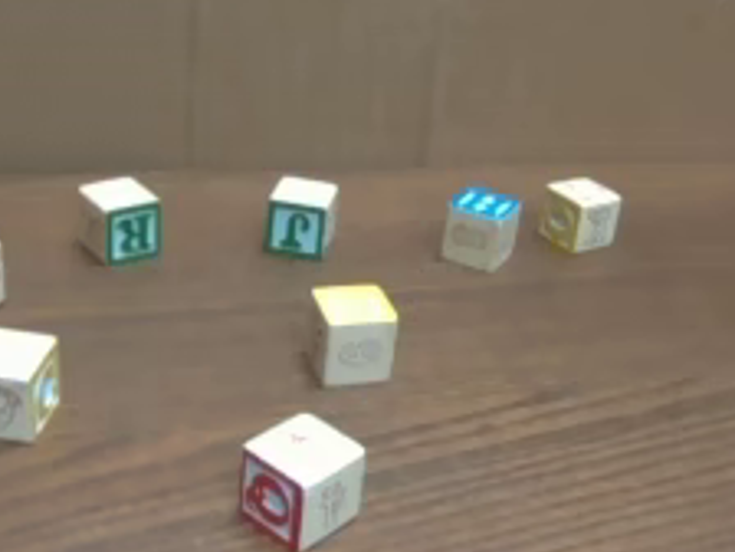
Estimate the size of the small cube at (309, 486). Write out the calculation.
True span ≈ 4.4 cm
Opposite edges: (247, 443), (352, 517)
Apparent span = √((352 − 247)² + (517 − 443)²) = 128 px
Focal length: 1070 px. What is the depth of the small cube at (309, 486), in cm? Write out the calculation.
Depth = focal length × true span / apparent span = 1070 × 4.4 / 128 = 36.8 cm
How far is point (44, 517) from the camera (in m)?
0.359
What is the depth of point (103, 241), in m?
0.509
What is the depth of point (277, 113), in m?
0.635
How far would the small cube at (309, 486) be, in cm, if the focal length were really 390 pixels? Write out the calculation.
Depth = focal length × true span / apparent span = 390 × 4.4 / 128 = 13.4 cm
